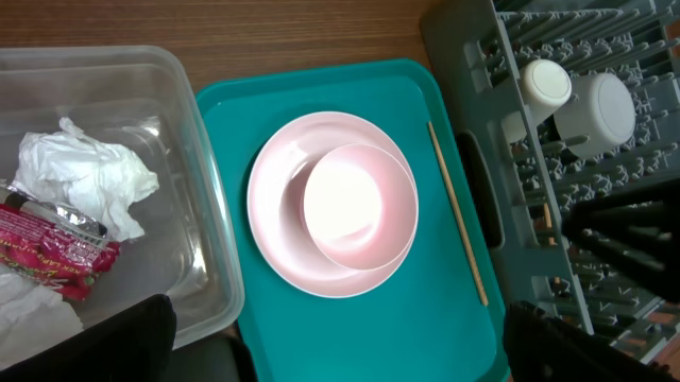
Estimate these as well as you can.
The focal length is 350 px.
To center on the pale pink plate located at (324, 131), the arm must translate left.
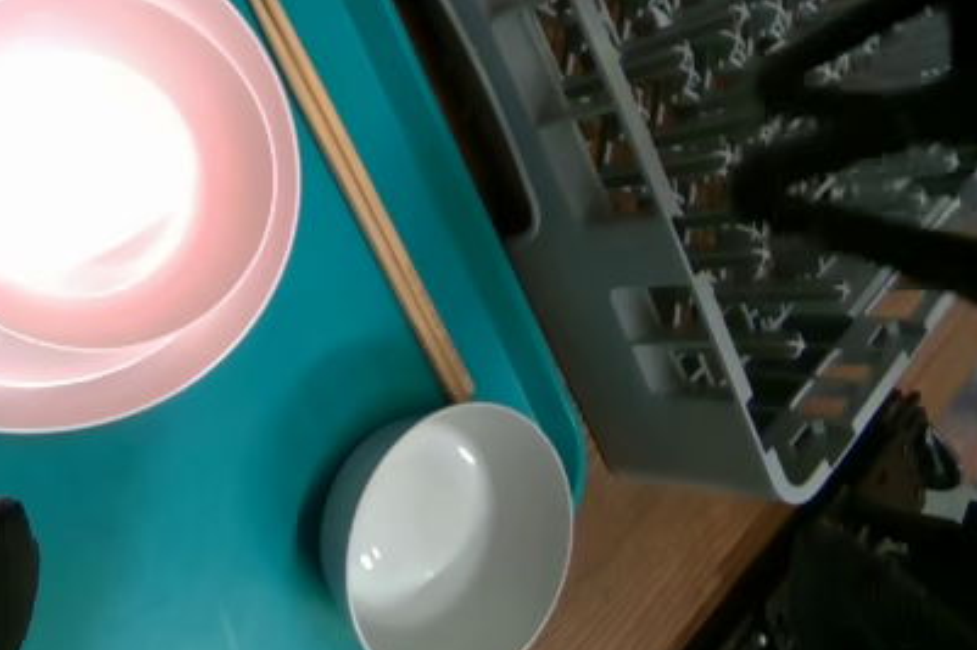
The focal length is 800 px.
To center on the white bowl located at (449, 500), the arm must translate right.
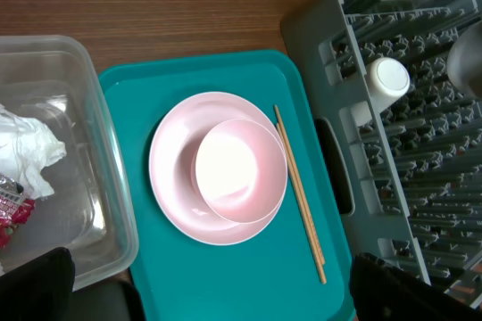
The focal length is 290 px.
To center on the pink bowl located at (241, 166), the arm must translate right.
